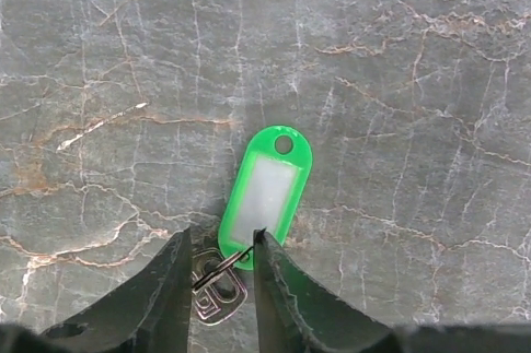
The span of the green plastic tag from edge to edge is 0.022 m.
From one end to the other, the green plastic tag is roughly 0.042 m.
